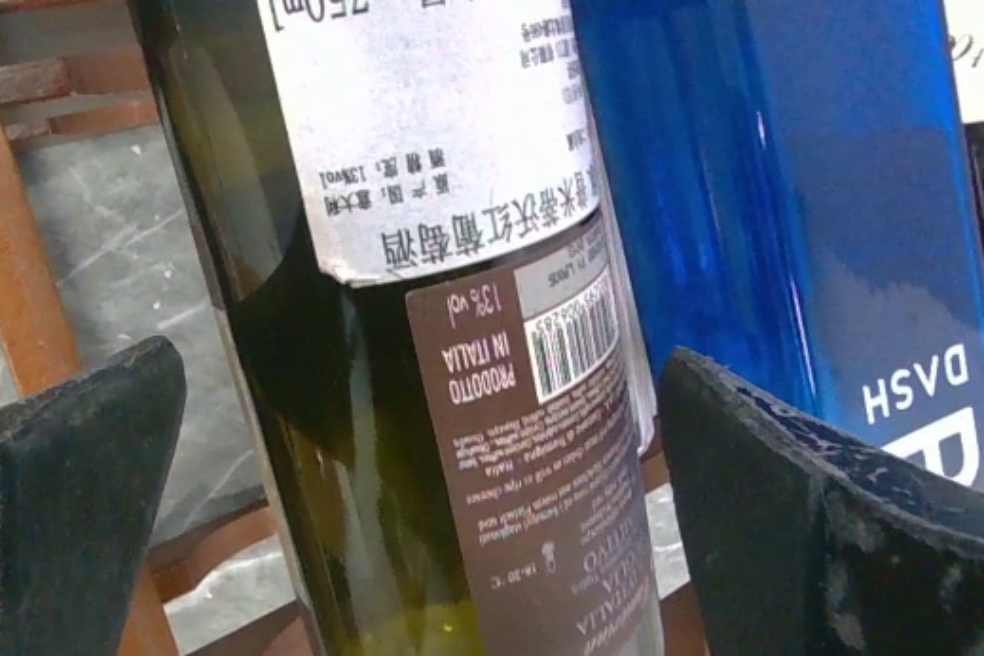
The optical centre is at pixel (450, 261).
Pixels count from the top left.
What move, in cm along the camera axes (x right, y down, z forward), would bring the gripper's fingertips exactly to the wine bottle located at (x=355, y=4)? [-0.7, -5.2, -4.0]
